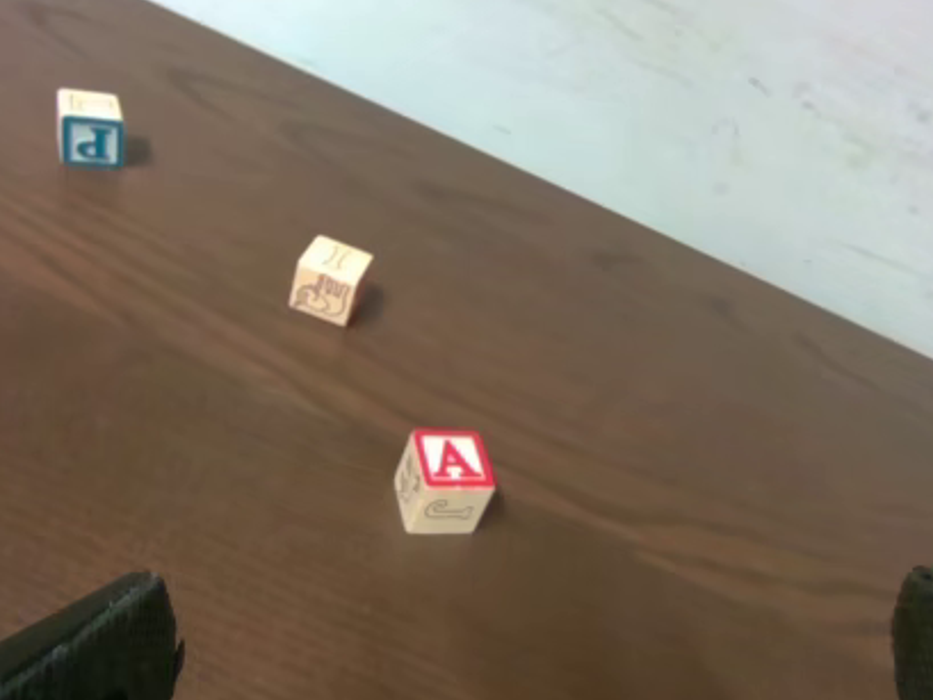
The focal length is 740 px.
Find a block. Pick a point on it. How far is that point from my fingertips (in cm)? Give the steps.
Where the fingertips would meet: at (520, 631), depth ≈ 9.5 cm
Block: at (445, 473), depth ≈ 28.8 cm
Ahead = object depth - fingertip depth = 28.8 - 9.5 = 19.3 cm
Right of the fingertips ≈ -2.9 cm
Down from the fingertips ≈ 0.9 cm
Straight-line distance = √(ahead² + right² + down²) = √(19.3² + (-2.9)² + 0.9²) = 19.5 cm
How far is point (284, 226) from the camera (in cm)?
42.7
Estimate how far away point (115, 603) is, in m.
0.087
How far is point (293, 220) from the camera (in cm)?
43.4
